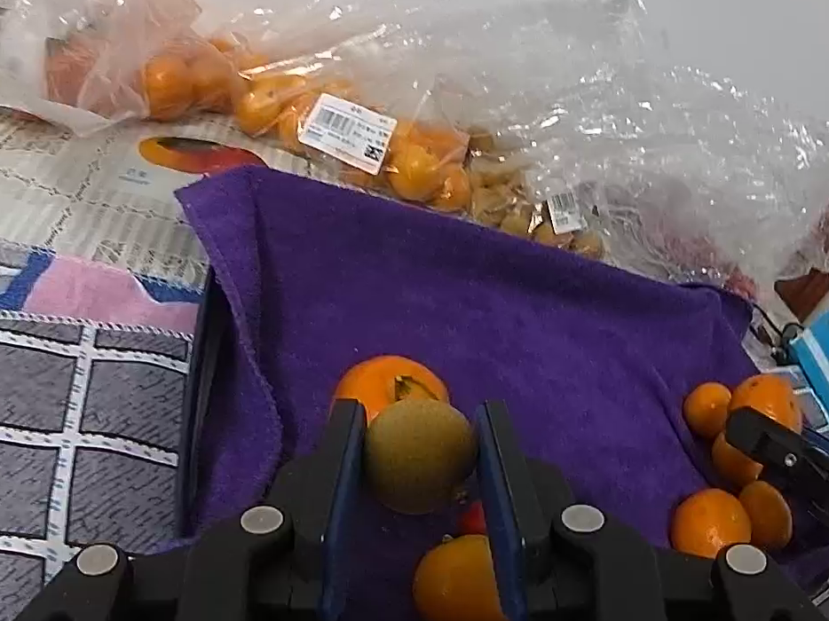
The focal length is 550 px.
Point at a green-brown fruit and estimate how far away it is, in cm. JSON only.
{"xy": [420, 447], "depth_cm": 10.6}
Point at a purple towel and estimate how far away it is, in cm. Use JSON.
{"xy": [593, 356], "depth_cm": 29.6}
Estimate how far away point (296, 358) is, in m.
0.210
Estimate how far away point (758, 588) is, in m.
0.056
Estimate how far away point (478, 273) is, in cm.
29.0
